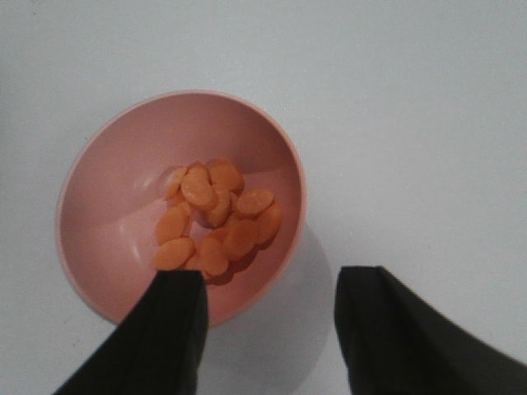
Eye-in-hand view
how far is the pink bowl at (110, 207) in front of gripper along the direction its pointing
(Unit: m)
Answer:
0.132
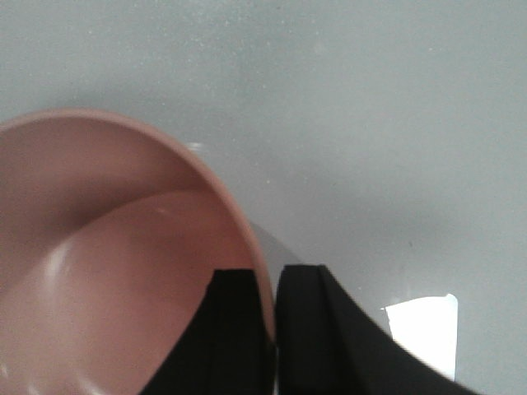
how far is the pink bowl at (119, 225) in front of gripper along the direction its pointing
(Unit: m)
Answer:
0.047
